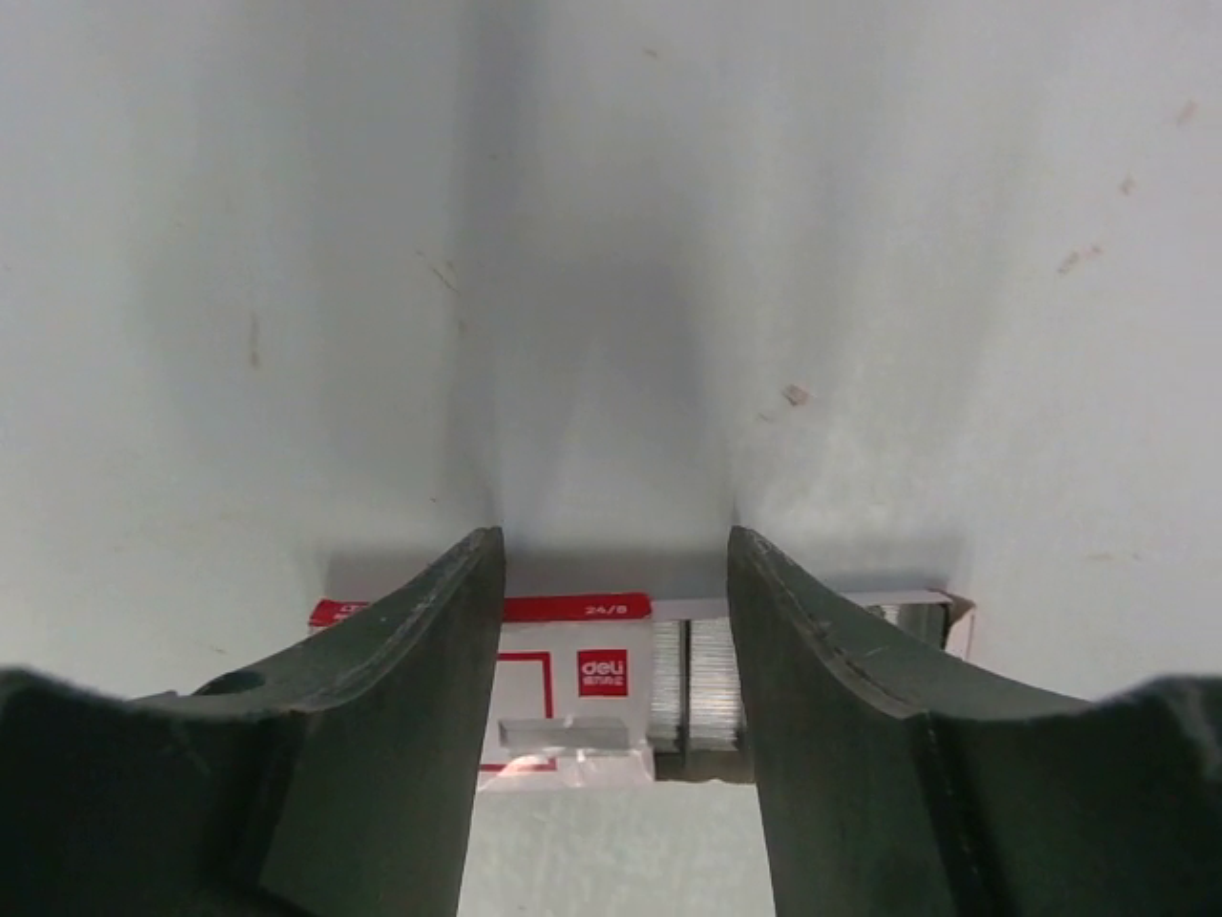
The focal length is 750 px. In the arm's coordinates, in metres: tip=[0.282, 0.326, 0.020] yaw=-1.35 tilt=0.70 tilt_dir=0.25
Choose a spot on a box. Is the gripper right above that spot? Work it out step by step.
Box: pixel (575, 669)
Where the gripper would land: (614, 543)
Error right in the picture ≈ -0.008 m
Error up in the picture ≈ -0.028 m
Picture right, in the arm's axes = (cos(yaw), sin(yaw)) = (cos(-1.35), sin(-1.35)) = (0.219, -0.976)
Picture up, in the arm's axes = (-sin(yaw), cos(yaw)) = (0.976, 0.219)
Move = error right * picture right + error up * picture up = -0.008 * (0.219, -0.976) + (-0.028) * (0.976, 0.219) = (-0.029, 0.002) m
New position = tip + move = (0.282, 0.326) + (-0.029, 0.002) = (0.253, 0.328) m
Length of the move = sqrt((-0.029)^2 + 0.002^2) = 0.029 m
Lined up (within 0.02 m)? 0.029 >= 0.02, so no
